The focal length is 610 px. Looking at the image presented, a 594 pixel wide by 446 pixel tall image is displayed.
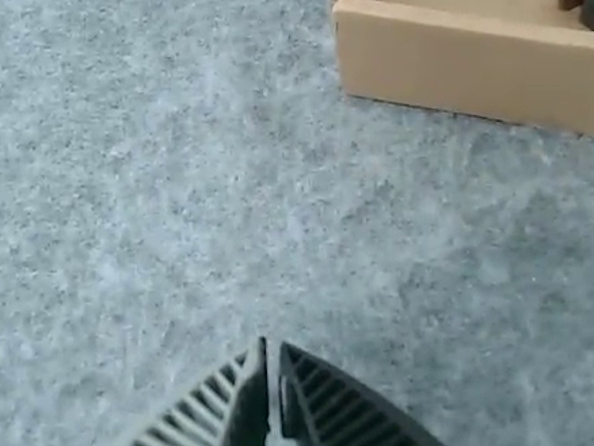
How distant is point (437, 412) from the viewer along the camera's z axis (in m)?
0.162

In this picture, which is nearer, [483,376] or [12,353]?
[483,376]

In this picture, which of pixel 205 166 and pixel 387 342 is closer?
pixel 387 342

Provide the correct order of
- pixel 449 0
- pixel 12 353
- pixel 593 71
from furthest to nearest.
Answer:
pixel 449 0 > pixel 12 353 > pixel 593 71

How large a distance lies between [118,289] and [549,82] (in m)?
0.140

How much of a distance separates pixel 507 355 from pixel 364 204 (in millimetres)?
62

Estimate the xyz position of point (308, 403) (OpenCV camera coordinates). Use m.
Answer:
(0.002, 0.031, 0.105)

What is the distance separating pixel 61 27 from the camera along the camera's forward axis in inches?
9.45

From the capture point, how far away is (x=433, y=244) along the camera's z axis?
0.182m

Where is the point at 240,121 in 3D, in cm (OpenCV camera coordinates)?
(-1.9, -3.4, 21.0)

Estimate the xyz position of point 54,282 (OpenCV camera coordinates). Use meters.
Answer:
(-0.075, 0.019, 0.195)

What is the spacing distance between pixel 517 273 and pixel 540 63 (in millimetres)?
58

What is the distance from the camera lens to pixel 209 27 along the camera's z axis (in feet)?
0.756

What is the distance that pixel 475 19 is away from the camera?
0.539 ft

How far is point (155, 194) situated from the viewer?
203mm

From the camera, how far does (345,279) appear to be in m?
0.181

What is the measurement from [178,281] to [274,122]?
0.062 metres

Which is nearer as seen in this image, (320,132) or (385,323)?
(385,323)

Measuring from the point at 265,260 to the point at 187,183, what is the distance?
38 millimetres

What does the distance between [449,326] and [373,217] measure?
41mm

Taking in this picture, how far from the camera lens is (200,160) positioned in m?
0.206

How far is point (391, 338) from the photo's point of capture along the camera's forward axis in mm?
172

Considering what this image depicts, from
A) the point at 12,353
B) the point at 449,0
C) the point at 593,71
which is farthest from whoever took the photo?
the point at 449,0
